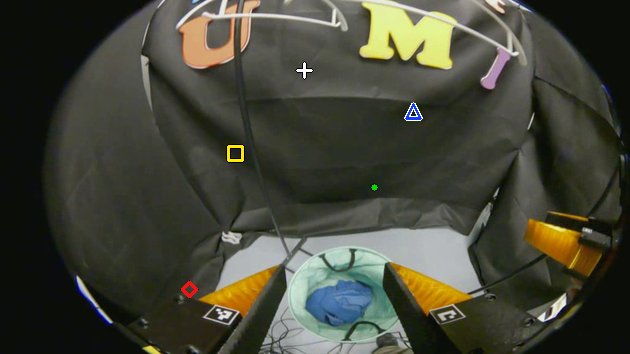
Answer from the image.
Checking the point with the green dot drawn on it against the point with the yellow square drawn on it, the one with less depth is the point with the yellow square drawn on it.
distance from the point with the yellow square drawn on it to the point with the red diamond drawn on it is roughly 97.0 centimetres
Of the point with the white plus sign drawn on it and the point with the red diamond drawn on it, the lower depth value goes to the point with the white plus sign drawn on it.
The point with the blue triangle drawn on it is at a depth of 54.9 centimetres.
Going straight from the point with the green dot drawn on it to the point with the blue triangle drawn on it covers 40.5 centimetres.
